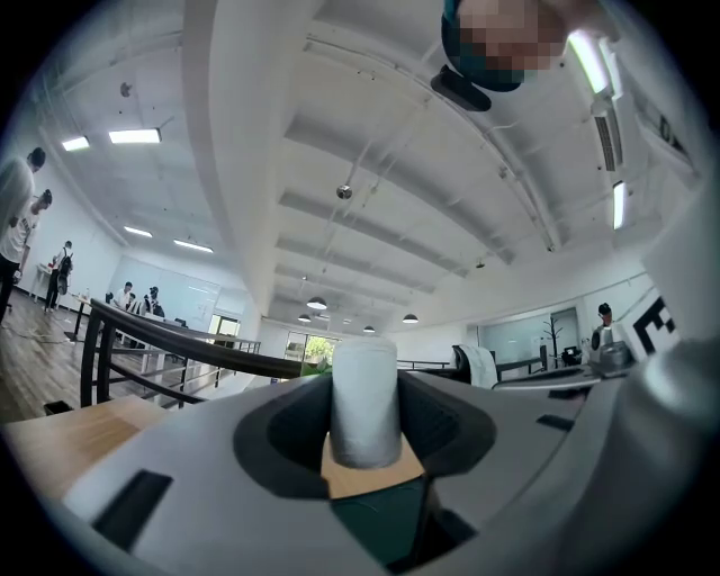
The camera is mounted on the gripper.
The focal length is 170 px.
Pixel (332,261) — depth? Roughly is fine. 4.6 m
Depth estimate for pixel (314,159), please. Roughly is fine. 2.2 m
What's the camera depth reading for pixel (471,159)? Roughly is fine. 1.8 m
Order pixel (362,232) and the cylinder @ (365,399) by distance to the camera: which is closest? the cylinder @ (365,399)
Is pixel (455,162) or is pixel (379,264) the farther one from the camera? pixel (379,264)
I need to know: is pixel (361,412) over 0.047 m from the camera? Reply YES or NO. YES
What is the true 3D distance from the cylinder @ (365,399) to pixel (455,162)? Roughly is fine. 2.9 m
